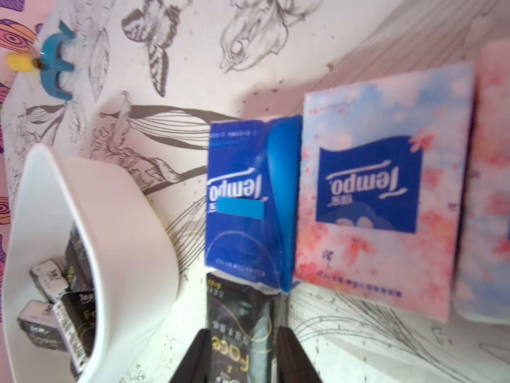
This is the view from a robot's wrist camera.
Wiping the photo from its right edge toward its left edge, which gets reached sooner, the pink floral tissue packet at (384, 141) or the blue packet at (255, 150)?
the pink floral tissue packet
Suppose the image is cut in two down the middle and only the right piece is saved. Is the pink floral tissue packet at (384, 141) in the saved piece?
yes
